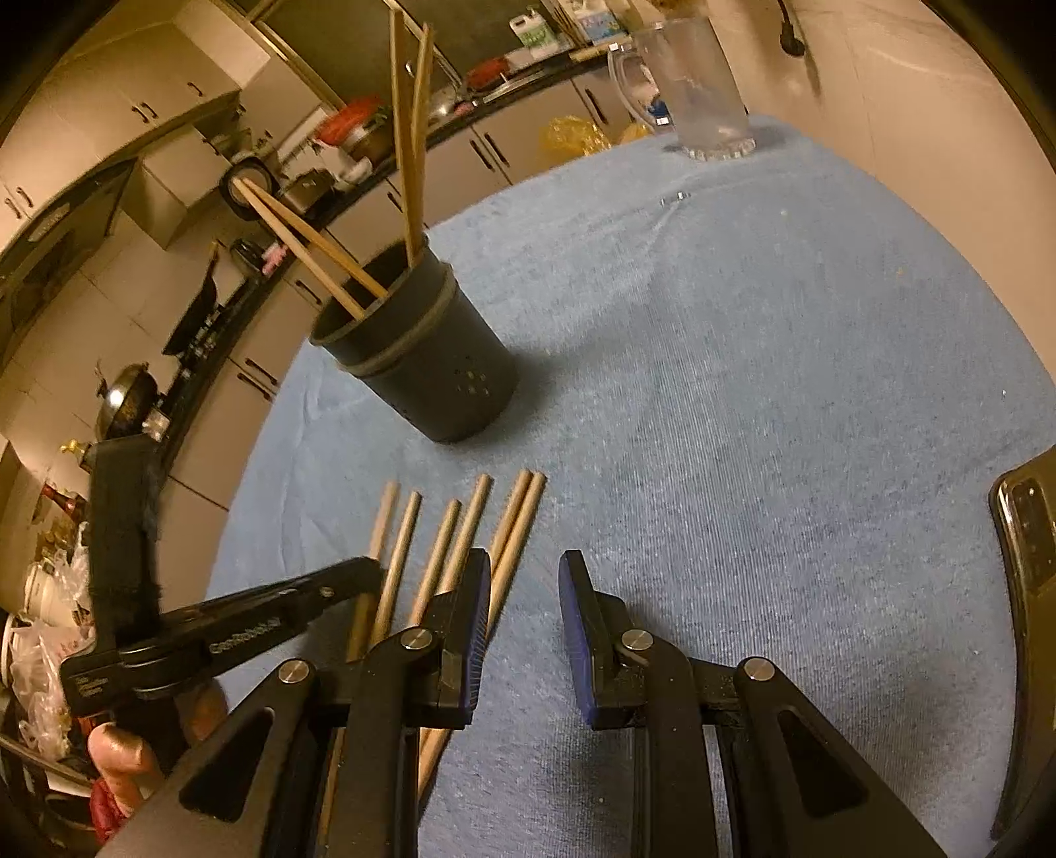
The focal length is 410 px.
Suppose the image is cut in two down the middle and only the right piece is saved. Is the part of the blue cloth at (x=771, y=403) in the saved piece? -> yes
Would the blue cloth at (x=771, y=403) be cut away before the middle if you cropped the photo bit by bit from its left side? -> no
